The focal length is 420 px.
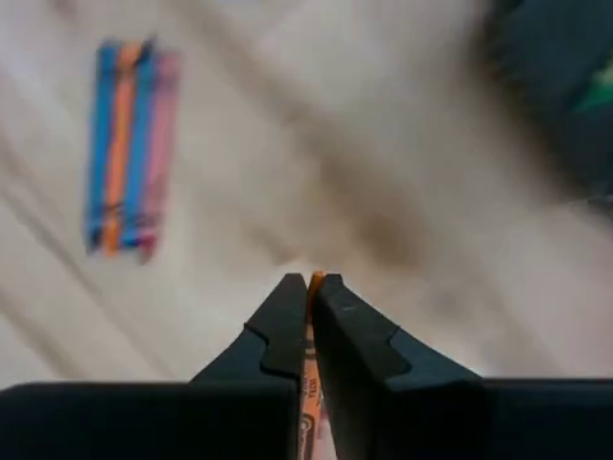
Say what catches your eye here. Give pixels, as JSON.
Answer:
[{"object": "single orange crayon", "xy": [310, 371]}]

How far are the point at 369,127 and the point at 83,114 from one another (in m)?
0.131

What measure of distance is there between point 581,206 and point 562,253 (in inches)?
0.86

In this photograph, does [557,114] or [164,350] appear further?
[164,350]

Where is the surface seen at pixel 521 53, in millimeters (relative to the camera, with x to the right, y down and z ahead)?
(88, -73, 177)

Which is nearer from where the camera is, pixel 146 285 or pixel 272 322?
pixel 272 322

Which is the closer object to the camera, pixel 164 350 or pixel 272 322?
pixel 272 322

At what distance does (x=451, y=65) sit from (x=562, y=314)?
0.121 metres

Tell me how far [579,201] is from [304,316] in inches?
6.33

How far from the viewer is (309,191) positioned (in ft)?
0.617

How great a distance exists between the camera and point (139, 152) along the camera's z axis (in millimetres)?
181

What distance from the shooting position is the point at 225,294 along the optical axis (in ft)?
0.638

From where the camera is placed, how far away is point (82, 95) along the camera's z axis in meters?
0.184

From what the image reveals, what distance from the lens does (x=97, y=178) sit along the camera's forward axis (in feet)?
0.607

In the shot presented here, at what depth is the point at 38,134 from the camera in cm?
18.6

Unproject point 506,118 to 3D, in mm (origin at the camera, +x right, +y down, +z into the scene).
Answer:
(85, -48, 183)

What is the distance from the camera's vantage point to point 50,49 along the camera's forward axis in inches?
7.13

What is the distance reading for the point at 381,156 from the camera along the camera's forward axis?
0.610ft
